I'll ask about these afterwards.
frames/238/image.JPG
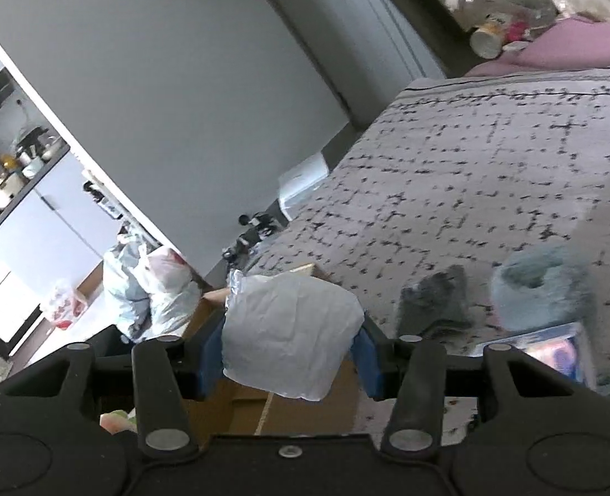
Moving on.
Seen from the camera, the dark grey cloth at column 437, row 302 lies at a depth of 32 cm.
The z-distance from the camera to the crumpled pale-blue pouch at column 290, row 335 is 12 cm.
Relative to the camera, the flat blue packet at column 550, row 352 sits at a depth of 19 cm.
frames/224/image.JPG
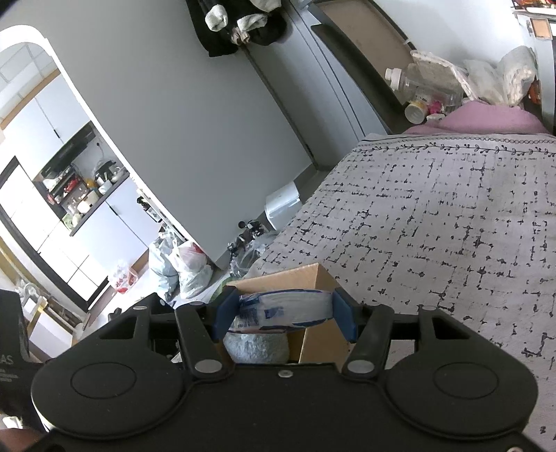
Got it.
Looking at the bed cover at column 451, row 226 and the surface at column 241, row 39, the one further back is the surface at column 241, row 39.
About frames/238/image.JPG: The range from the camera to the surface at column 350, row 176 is 56 cm.
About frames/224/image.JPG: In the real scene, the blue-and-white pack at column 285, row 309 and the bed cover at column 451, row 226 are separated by 29 cm, point to point.
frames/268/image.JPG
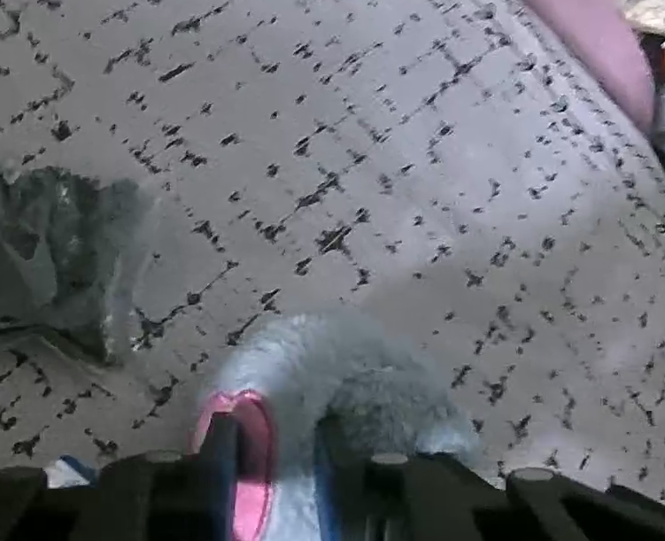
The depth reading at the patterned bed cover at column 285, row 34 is 30 cm.
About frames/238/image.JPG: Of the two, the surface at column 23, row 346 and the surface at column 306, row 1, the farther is the surface at column 23, row 346.
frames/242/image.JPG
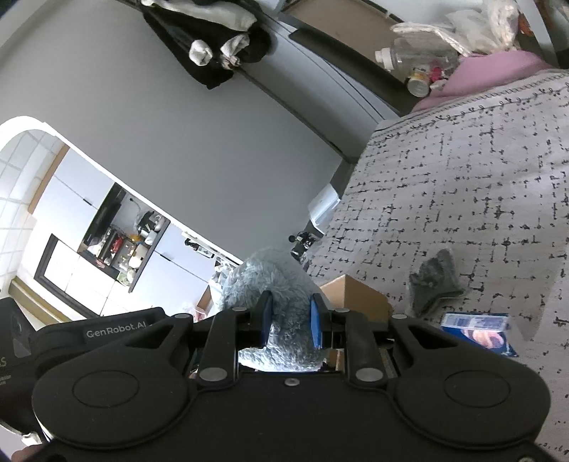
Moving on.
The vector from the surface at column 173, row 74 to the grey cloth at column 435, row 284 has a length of 149 cm.
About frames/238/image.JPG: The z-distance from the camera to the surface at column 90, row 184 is 148 cm.
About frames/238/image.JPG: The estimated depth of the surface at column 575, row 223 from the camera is 30 cm.
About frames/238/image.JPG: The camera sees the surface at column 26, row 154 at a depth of 209 cm.
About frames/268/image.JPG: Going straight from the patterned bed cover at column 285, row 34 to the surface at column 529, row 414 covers 21 cm.
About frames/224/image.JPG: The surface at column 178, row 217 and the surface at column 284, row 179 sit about 67 cm from each other.
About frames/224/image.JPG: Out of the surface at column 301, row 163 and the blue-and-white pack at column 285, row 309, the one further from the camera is the surface at column 301, row 163.
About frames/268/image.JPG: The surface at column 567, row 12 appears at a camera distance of 46 cm.
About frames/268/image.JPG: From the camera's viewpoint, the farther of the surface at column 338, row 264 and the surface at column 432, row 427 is the surface at column 338, row 264.
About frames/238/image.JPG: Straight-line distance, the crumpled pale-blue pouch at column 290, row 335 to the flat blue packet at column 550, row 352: 15 cm.
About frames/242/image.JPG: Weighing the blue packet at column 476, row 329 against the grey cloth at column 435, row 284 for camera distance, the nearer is the blue packet.
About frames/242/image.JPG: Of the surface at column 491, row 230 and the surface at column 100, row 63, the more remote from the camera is the surface at column 100, row 63.
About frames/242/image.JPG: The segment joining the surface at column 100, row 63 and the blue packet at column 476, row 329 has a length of 174 cm.
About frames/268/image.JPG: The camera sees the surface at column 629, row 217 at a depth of 38 cm.
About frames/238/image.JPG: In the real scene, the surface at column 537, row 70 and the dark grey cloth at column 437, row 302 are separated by 42 cm, point to point.
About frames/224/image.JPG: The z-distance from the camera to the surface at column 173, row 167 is 118 cm.
